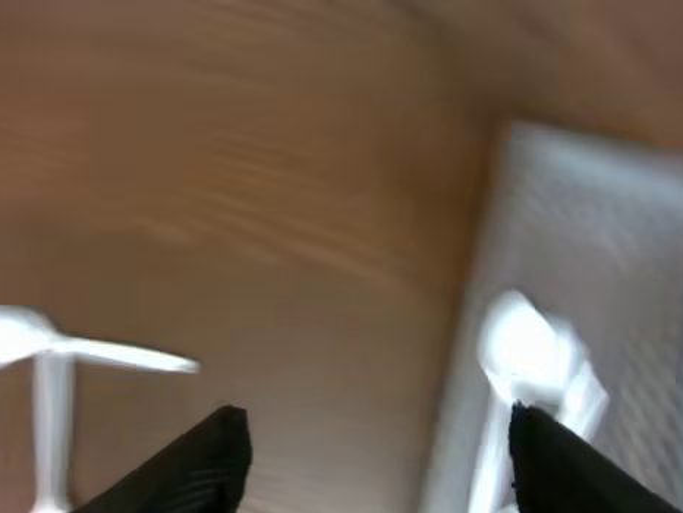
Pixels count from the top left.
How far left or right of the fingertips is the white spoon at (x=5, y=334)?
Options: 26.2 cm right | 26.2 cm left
26.2 cm left
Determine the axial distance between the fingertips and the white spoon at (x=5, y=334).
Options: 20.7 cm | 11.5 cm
20.7 cm
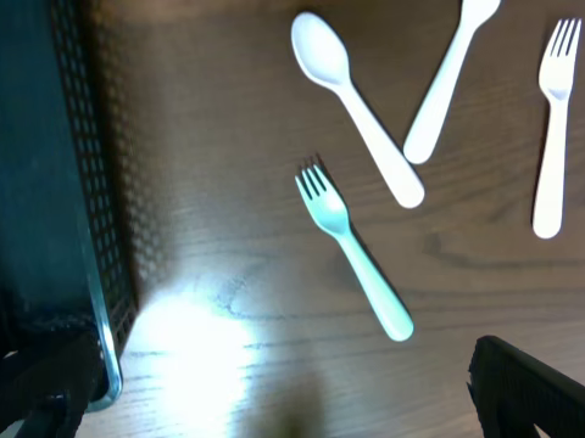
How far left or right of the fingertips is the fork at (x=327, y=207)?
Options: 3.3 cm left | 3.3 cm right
3.3 cm right
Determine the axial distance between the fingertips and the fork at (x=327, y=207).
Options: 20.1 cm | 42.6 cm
20.1 cm
